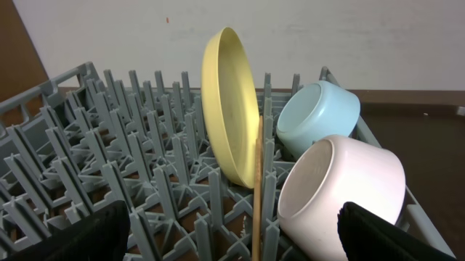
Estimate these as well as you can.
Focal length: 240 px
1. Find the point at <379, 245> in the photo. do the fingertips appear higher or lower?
higher
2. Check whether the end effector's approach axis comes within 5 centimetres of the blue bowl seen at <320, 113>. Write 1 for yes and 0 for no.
0
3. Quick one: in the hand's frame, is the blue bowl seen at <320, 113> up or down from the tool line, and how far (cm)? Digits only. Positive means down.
3.1
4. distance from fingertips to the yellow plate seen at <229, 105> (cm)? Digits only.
22.6
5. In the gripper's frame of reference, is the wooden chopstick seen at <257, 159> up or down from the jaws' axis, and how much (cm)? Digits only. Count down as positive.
8.8
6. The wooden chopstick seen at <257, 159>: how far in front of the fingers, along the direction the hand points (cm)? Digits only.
17.6
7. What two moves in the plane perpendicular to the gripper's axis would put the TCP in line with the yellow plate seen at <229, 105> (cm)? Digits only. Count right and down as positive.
(-0.6, 3.4)
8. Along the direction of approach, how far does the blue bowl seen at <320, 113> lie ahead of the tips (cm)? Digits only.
18.7
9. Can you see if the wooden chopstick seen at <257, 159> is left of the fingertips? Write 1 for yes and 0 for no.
0
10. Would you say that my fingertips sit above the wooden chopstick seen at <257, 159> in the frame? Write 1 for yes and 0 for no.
0
